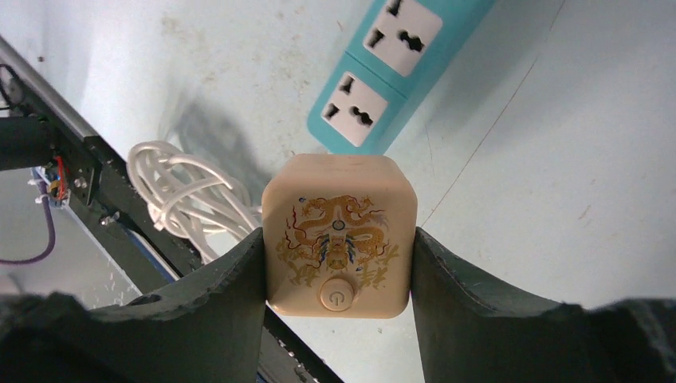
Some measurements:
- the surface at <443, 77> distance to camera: 20.8 cm
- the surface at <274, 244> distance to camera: 12.4 cm
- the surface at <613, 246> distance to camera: 18.5 cm
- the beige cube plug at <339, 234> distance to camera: 12.2 cm
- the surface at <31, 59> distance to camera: 43.5 cm
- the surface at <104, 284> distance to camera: 46.7 cm
